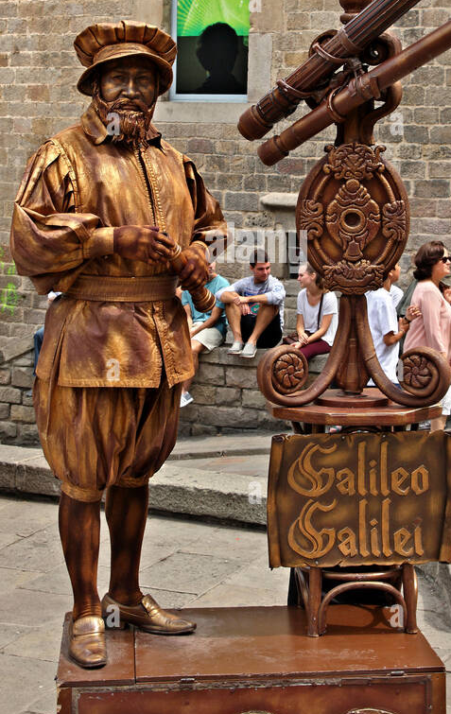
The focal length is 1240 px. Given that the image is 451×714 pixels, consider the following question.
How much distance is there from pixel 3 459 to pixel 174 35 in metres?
7.00

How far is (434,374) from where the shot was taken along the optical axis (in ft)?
12.1

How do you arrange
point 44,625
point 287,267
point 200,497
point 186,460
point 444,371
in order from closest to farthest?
point 444,371 < point 44,625 < point 200,497 < point 186,460 < point 287,267

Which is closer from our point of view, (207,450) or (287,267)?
(207,450)

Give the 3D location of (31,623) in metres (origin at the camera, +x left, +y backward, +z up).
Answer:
(0.82, -5.35, -1.13)

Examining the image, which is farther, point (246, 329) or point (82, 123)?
point (246, 329)

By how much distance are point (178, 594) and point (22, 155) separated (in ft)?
30.1

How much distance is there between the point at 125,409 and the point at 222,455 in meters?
6.17

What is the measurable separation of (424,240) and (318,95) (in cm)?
773

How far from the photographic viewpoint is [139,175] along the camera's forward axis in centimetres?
383

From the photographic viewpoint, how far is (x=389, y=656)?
11.9 ft

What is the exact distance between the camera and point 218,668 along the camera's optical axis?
11.7 feet

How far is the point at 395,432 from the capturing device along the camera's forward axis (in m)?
3.73

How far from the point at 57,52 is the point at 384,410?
10.7 m

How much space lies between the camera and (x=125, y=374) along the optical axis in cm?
368

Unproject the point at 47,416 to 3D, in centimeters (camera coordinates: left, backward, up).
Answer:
(54, -377, -18)

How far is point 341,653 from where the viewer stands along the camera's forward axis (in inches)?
144

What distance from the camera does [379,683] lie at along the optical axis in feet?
11.6

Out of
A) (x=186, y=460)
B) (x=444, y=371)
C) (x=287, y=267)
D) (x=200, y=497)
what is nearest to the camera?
(x=444, y=371)

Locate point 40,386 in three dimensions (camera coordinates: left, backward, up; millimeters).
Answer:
(565, -3806, -88)

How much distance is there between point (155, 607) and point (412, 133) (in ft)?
27.3

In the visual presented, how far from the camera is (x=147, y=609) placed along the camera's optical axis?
3.99m

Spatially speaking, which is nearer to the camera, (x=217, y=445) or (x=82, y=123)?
(x=82, y=123)
